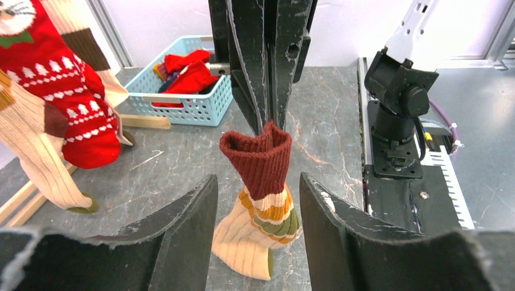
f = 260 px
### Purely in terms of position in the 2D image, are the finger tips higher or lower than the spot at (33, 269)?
Higher.

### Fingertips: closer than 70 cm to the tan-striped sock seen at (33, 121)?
Yes.

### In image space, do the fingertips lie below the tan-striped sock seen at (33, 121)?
Yes.

